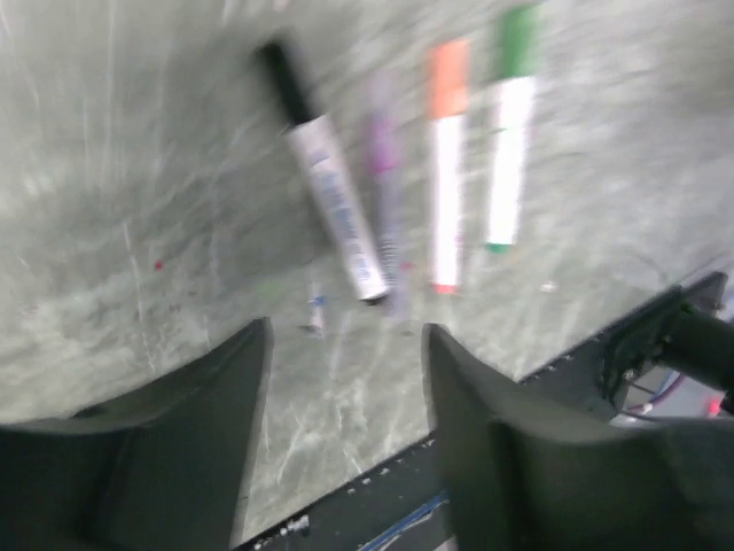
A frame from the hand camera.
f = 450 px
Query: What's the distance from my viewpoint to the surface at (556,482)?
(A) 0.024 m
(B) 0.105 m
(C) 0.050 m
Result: C
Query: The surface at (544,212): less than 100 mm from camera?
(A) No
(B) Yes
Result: A
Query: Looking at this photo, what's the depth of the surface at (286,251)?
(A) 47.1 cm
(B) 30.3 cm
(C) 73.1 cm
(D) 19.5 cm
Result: D
